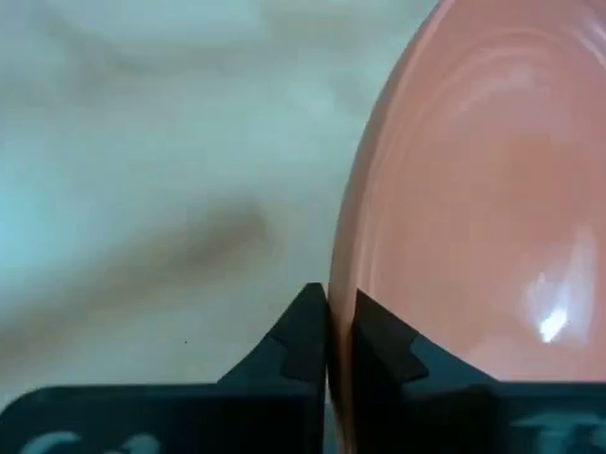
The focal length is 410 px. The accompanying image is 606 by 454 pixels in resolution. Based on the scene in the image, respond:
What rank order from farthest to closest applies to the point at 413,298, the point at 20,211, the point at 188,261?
the point at 188,261 > the point at 20,211 > the point at 413,298

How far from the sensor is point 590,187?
0.162 metres

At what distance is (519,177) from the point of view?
0.147 m

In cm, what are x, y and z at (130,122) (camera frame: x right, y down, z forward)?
(-9.4, -5.7, 22.0)

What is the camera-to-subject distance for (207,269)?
23.8 centimetres

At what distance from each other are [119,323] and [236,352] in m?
0.072

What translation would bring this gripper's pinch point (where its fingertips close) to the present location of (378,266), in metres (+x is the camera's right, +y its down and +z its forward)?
(0.015, -0.009, 0.010)

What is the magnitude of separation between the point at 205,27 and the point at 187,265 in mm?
151

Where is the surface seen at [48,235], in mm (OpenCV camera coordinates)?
(-121, 4, 190)

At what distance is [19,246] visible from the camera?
0.181 meters

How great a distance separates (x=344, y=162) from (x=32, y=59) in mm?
209

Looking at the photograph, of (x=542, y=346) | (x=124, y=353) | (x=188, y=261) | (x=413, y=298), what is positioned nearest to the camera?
(x=413, y=298)

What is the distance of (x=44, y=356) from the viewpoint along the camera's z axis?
0.182 meters

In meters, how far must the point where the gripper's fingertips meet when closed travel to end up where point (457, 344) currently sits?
0.056

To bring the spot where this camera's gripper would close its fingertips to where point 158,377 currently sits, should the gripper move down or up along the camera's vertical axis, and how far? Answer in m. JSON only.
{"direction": "down", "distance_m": 0.060}

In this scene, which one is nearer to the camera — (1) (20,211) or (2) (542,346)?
(2) (542,346)

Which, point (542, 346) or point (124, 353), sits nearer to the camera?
point (542, 346)

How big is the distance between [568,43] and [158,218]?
20.0cm

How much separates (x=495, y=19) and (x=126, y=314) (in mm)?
202

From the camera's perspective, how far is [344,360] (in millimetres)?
88

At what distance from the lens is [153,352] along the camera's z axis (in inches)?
8.39

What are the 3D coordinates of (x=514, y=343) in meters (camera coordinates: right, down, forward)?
(0.077, 0.043, 0.149)

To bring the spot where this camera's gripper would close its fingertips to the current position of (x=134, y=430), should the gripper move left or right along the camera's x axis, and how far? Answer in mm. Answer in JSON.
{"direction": "left", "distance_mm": 22}

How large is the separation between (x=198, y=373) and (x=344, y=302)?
0.166 metres

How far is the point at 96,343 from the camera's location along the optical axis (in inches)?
7.74

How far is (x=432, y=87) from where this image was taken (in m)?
0.122

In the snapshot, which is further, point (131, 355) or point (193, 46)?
point (193, 46)
